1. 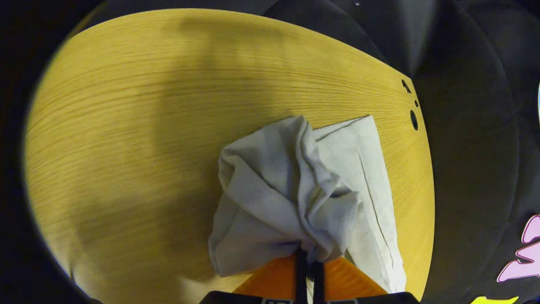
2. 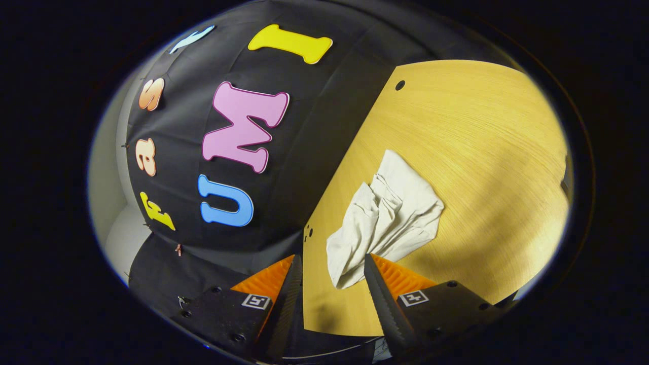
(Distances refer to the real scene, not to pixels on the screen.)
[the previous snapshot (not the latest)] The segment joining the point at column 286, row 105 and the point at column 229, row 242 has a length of 4.3 inches.
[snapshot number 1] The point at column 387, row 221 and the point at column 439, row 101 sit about 15.5 inches from each other.
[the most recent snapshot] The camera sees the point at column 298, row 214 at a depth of 31.6 inches.
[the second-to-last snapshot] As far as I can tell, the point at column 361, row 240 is 6.2 inches from the camera.
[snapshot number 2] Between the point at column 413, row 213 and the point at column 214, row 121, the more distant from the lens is the point at column 214, row 121.
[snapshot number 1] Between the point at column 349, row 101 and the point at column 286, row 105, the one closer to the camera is the point at column 286, row 105.
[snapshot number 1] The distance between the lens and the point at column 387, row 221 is 7.9 inches.
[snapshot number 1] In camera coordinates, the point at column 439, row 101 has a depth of 13.0 inches.
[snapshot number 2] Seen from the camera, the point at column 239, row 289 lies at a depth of 3.0 inches.
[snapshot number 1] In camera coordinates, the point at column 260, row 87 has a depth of 5.0 inches.
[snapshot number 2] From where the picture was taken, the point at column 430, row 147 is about 10.5 inches away.
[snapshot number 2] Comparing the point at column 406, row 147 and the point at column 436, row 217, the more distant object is the point at column 406, row 147.
